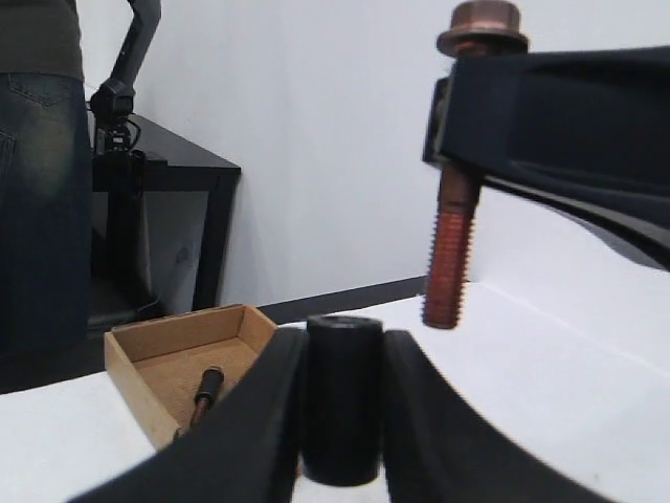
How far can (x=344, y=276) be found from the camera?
3.827 ft

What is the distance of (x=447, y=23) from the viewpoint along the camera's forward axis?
0.908 metres

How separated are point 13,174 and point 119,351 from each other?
2.128ft

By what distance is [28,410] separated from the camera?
42.6 cm

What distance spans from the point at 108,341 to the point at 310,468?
41.6cm

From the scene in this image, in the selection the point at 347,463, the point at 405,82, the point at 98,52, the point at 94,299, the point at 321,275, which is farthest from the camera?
the point at 98,52

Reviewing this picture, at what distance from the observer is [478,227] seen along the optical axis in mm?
906

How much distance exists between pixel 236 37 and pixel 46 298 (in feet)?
2.715

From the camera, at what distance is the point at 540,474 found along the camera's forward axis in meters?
0.066

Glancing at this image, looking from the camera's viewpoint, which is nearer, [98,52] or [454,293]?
[454,293]

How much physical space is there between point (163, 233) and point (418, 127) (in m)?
1.177

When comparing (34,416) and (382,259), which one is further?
(382,259)

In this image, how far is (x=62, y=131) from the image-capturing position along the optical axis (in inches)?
38.81

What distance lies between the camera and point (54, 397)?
446 mm

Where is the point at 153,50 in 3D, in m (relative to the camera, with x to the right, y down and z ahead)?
(-0.653, -0.638, 1.865)

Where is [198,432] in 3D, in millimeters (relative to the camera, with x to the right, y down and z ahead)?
(-20, 29, 74)

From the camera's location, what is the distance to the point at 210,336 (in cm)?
56.0
